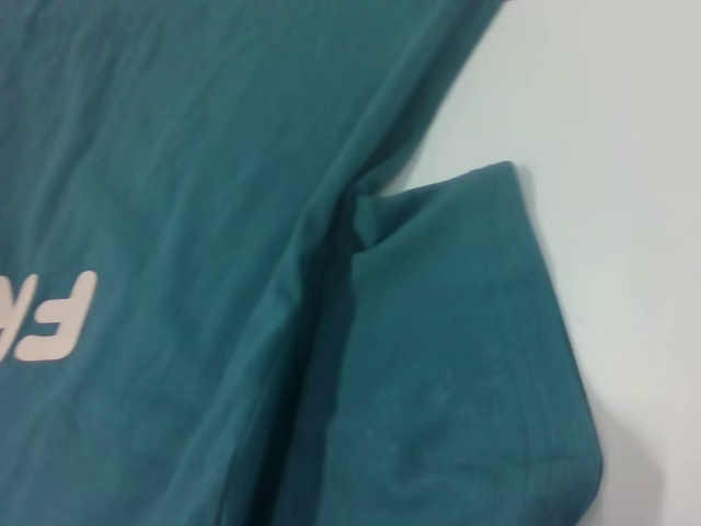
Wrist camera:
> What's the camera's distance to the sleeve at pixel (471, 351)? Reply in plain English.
In camera coordinates, the sleeve at pixel (471, 351) has a depth of 0.249 m.
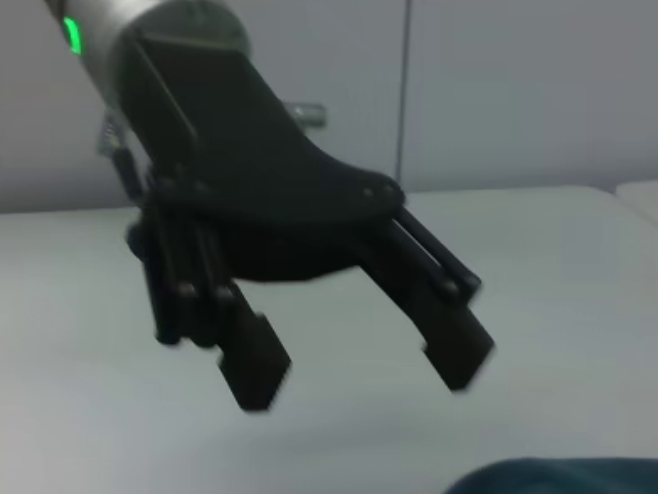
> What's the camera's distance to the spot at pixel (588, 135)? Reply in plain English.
In camera coordinates, the spot at pixel (588, 135) has a depth of 0.898 m.
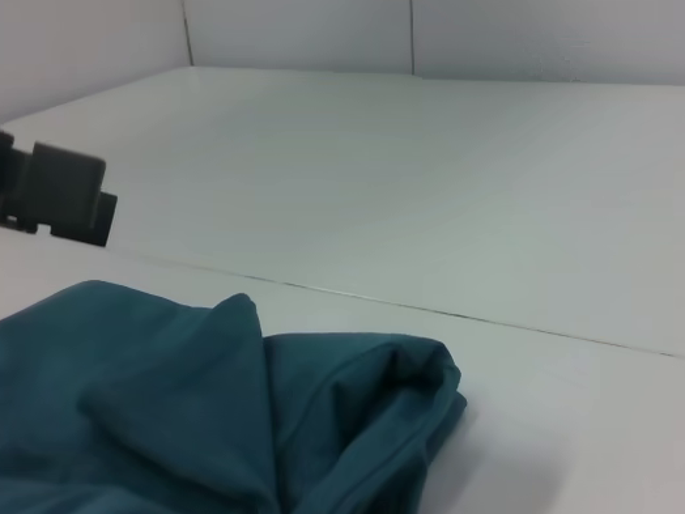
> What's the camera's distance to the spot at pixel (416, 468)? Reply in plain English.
In camera coordinates, the spot at pixel (416, 468) has a depth of 0.328 m.
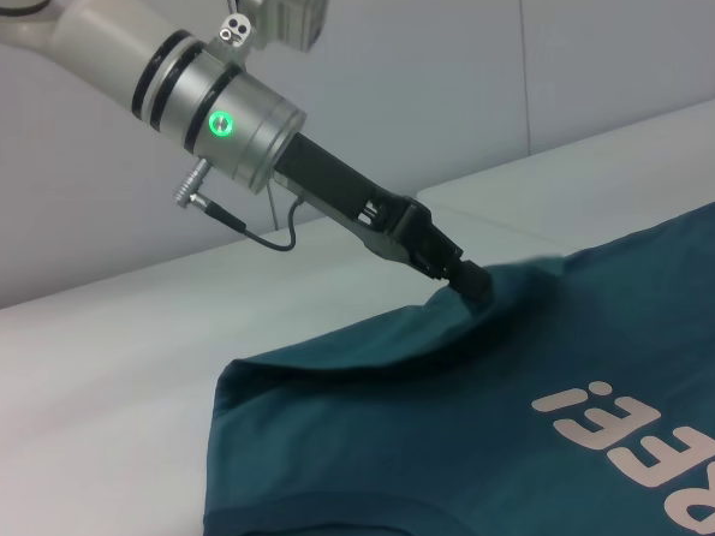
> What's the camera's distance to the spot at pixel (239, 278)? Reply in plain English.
In camera coordinates, the spot at pixel (239, 278) has a depth of 0.746 m.
